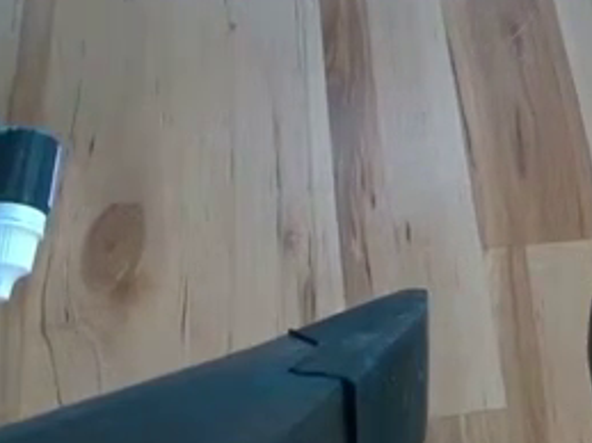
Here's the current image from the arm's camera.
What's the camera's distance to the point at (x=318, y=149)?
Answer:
248 mm
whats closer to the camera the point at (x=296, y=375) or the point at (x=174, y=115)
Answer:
The point at (x=296, y=375)
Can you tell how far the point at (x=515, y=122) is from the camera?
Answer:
250 mm
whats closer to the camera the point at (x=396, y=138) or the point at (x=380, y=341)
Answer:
The point at (x=380, y=341)
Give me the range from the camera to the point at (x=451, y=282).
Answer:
229 mm
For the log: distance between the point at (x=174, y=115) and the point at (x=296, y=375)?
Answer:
193 mm
